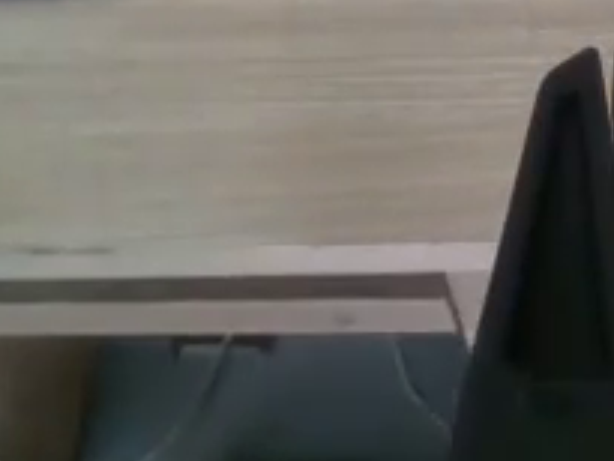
What depth would a depth sensor at the camera report for pixel (301, 393)?
around 108.3cm

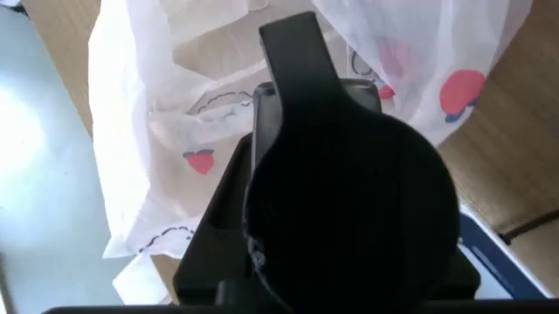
What depth would a depth sensor at the camera report for pixel (17, 82)?
around 149.3cm

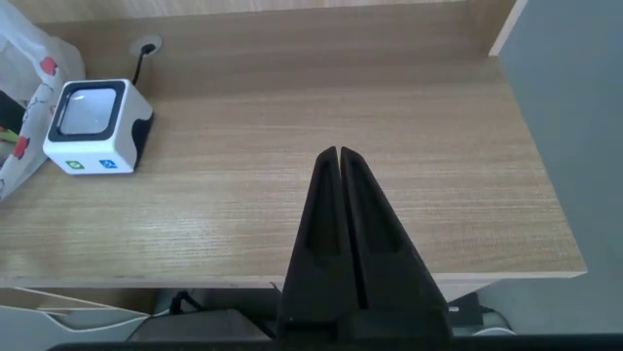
What depth would a depth sensor at the camera report for pixel (516, 120)?
around 44.2cm

